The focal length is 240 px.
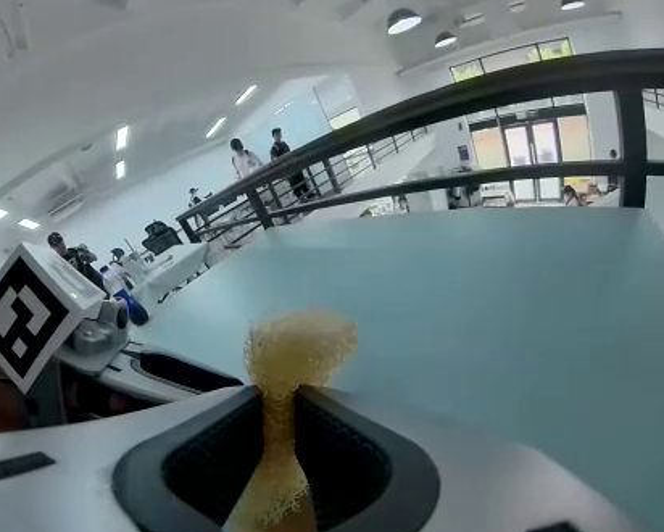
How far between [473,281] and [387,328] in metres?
0.151

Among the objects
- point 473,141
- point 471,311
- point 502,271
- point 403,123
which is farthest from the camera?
point 473,141

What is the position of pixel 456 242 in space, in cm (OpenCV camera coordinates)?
(24.1, -4.4, 45.8)

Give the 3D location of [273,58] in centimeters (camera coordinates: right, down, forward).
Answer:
(-75.8, -325.7, 303.1)

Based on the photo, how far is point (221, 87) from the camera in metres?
2.536

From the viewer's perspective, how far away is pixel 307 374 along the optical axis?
0.098 m

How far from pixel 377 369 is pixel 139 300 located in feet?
5.090

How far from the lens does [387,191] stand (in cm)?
78.7

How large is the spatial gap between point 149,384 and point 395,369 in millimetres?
257

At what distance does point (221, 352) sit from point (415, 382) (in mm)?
344

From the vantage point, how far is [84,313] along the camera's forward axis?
0.094 m

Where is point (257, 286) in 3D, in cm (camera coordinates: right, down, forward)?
(-19.5, 5.3, 61.1)

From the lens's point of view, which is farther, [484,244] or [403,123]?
[403,123]

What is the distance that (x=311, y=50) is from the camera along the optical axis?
3.563m

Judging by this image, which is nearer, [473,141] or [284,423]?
[284,423]

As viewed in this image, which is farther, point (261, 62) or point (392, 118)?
point (261, 62)

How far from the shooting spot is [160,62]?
1846 mm

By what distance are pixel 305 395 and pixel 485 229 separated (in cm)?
49.6

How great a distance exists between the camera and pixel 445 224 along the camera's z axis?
20.84 inches

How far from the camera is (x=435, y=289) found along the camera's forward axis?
14.79 inches

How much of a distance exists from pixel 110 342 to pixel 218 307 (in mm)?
485

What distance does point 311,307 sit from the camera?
1.481 feet

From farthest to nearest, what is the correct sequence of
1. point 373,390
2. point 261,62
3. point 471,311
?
point 261,62 → point 471,311 → point 373,390
